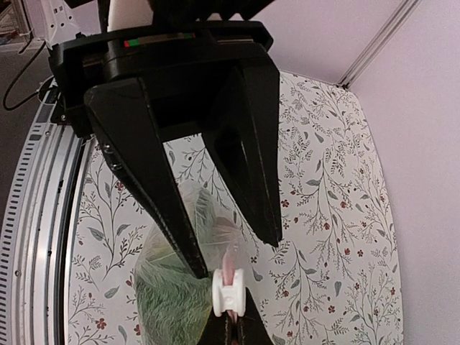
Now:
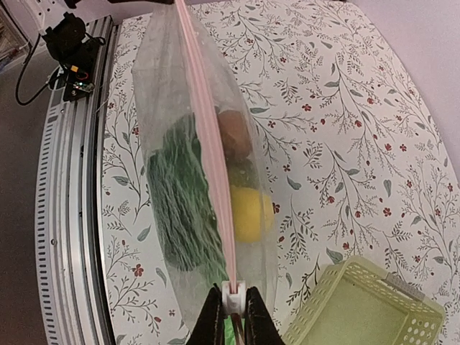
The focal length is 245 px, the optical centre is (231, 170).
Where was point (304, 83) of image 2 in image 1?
[288, 177]
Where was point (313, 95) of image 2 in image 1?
[293, 192]
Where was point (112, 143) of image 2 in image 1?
[93, 191]
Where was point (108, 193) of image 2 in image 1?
[81, 243]
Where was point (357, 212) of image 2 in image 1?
[306, 307]
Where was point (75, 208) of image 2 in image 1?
[45, 246]
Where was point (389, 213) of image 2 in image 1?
[333, 311]
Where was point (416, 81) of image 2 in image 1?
[389, 187]
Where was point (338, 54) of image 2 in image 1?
[327, 150]
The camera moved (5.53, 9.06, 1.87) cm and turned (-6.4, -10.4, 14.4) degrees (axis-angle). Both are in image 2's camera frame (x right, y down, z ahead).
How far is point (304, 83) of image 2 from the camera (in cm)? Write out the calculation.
In image 1: (288, 177)
Lens distortion: too large to triangulate
Depth ~ 44.7 cm
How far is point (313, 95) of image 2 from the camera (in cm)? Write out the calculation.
In image 1: (293, 192)
Lens distortion: too large to triangulate
Depth ~ 43.6 cm
